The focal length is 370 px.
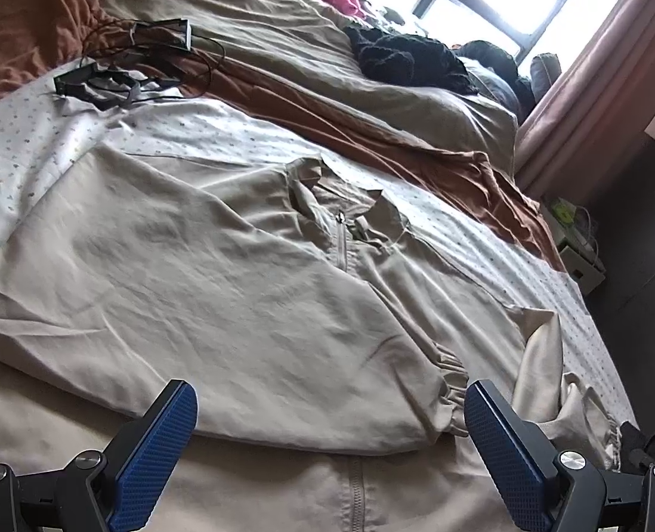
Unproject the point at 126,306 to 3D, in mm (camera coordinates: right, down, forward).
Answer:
(-154, 30, 249)

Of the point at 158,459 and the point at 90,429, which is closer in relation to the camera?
the point at 158,459

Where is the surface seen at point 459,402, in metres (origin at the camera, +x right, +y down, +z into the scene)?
(0.125, 0.128, 0.313)

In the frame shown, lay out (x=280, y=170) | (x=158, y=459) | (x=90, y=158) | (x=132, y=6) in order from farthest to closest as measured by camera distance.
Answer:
(x=132, y=6)
(x=280, y=170)
(x=90, y=158)
(x=158, y=459)

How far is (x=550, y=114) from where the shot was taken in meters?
1.265

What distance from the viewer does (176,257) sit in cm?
31.1

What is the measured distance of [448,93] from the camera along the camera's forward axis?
0.966 m

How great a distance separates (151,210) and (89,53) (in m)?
0.474

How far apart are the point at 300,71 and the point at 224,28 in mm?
254

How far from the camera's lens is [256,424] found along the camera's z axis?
0.231 metres

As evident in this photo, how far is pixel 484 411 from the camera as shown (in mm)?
97

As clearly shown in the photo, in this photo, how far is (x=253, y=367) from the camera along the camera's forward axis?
269 millimetres

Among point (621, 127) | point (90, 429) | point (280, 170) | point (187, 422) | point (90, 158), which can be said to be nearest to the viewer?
point (187, 422)

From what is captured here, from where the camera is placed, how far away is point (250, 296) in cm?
32.2

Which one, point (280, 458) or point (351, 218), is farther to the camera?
point (351, 218)

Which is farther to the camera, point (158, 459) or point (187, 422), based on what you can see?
point (187, 422)

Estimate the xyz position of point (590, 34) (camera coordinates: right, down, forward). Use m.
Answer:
(1.178, -1.059, 1.083)

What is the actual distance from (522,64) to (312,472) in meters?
2.650

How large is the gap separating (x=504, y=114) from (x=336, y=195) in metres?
0.913

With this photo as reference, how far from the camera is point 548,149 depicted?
1.326 meters

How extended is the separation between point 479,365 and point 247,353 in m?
0.286

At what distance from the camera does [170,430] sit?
0.091m

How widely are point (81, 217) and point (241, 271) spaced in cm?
16.3
